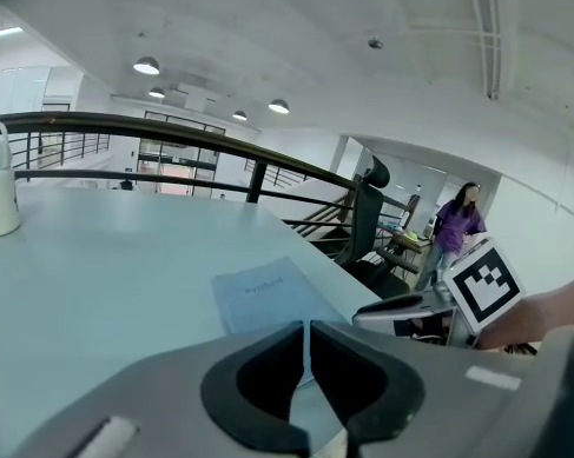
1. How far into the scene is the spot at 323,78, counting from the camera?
roughly 3.60 metres
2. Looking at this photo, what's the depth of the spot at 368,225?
roughly 1.11 metres
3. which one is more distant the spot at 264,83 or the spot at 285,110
the spot at 264,83
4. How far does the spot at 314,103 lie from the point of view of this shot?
roughly 4.34 metres
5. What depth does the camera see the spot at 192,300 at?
roughly 0.24 metres
